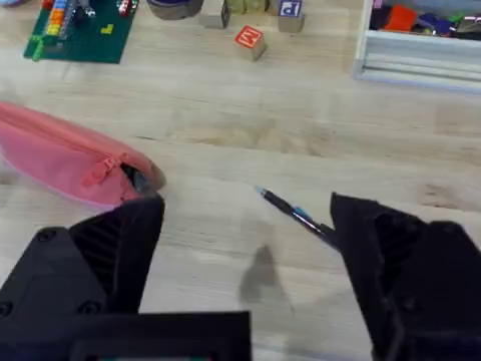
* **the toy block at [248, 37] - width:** 41 mm
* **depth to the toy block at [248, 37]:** 484 mm
